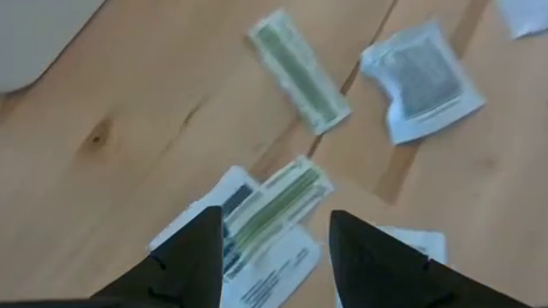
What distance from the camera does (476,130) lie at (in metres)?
0.197

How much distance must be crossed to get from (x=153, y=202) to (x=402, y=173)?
113 mm

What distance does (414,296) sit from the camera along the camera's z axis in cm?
6.5

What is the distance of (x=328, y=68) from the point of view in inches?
7.39

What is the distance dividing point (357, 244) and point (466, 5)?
18.1 cm

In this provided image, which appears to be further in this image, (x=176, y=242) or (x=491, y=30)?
(x=491, y=30)

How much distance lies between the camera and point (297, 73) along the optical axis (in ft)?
0.601

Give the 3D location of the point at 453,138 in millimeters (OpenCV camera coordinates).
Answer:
(87, -7, 193)

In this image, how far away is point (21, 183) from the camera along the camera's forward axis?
5.83 inches

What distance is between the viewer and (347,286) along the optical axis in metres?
0.093

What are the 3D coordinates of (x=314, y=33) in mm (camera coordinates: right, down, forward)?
(19, -59, 190)

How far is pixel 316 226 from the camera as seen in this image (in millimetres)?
169

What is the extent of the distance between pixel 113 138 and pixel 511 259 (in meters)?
0.189

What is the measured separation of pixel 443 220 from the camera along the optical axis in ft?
0.600

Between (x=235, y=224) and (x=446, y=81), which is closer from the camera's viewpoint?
(x=235, y=224)

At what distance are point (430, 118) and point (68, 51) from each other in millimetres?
169
